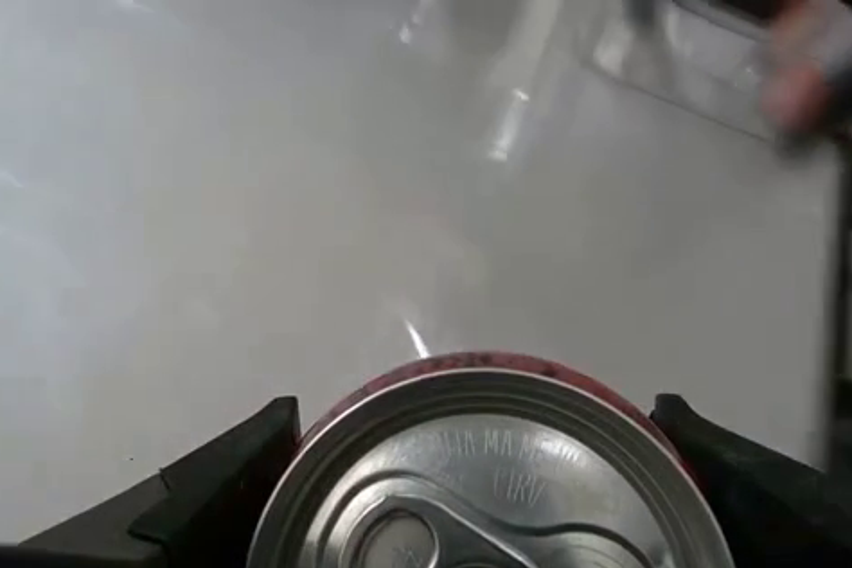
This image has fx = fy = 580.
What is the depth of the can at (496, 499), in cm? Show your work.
Real size ≈ 5.2 cm
Edge pixels: (270, 499), (703, 499)
Size in the image = 703 - 270 = 433 px
Distance = focal length * real size / size in the image = 580 * 5.2 / 433 = 7.0 cm
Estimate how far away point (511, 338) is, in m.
0.389
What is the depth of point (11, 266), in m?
0.348
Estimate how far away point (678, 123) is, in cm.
49.8
